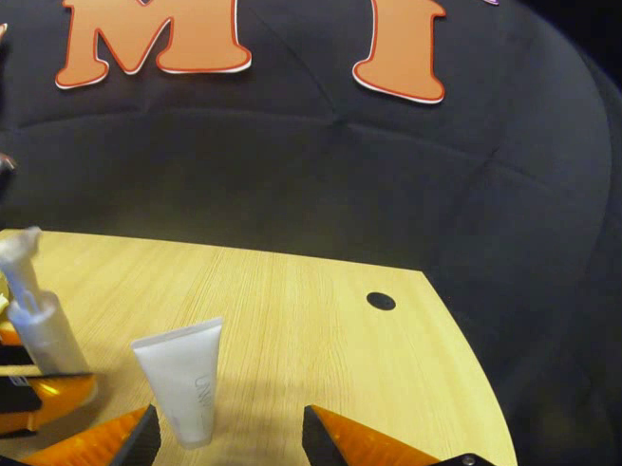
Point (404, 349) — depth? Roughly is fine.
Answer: The distance between the lens and point (404, 349) is 45 cm.
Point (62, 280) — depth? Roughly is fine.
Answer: The distance between the lens and point (62, 280) is 43 cm.
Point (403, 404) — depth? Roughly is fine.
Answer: The distance between the lens and point (403, 404) is 34 cm.
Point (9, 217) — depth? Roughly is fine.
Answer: The distance between the lens and point (9, 217) is 51 cm.
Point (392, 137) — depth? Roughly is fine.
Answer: The distance between the lens and point (392, 137) is 56 cm.
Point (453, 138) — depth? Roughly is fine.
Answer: The distance between the lens and point (453, 138) is 56 cm.
